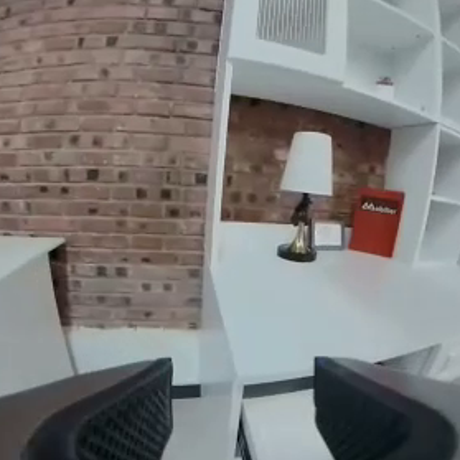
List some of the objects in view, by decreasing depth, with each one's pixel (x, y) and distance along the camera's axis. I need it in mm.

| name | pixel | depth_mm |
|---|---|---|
| small white picture frame | [328, 234] | 912 |
| red book | [376, 213] | 868 |
| white table lamp | [309, 170] | 669 |

